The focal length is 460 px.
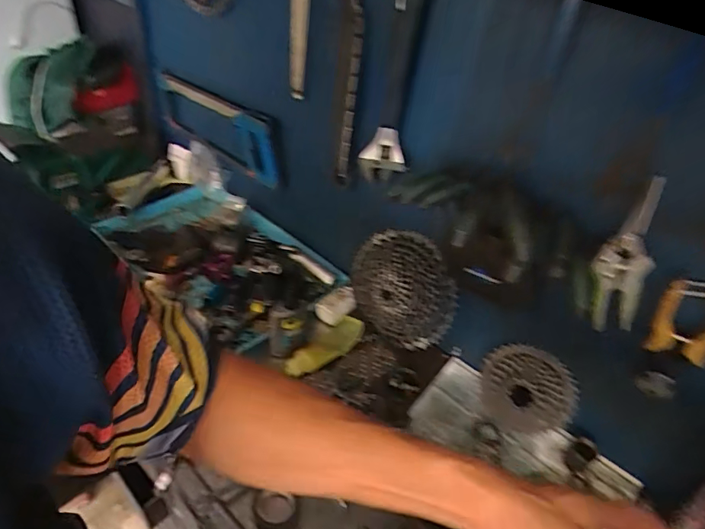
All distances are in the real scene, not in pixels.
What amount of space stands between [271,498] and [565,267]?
44.8 cm

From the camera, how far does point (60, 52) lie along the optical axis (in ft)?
3.50

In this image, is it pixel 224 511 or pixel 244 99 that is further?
pixel 244 99

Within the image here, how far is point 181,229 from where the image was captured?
0.94 meters

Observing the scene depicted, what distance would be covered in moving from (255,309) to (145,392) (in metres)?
0.55

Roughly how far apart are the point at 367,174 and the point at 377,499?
50.5 cm

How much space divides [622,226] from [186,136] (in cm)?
90.2

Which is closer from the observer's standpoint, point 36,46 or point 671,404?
point 671,404

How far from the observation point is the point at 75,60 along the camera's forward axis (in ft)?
3.47

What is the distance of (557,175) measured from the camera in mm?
556

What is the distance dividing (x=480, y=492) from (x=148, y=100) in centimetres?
106.2

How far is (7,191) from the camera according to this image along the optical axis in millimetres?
172

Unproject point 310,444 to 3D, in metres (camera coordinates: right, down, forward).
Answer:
(-0.031, 0.134, 0.340)

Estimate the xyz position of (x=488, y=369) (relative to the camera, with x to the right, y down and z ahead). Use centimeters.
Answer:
(20.5, 15.9, 70.4)

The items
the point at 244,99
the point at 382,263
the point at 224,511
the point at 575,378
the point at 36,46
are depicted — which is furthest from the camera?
the point at 36,46

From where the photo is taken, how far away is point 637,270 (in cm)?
50.8

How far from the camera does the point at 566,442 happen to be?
0.67 m

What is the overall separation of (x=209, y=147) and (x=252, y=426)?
803 mm

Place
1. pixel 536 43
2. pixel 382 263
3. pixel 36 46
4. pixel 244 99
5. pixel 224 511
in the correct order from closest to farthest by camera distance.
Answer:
pixel 536 43 < pixel 224 511 < pixel 382 263 < pixel 244 99 < pixel 36 46

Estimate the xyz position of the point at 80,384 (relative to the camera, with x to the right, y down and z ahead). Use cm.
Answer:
(-12.8, 5.7, 21.3)

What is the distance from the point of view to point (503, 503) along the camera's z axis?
0.31 meters

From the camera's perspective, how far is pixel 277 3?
54.1 centimetres
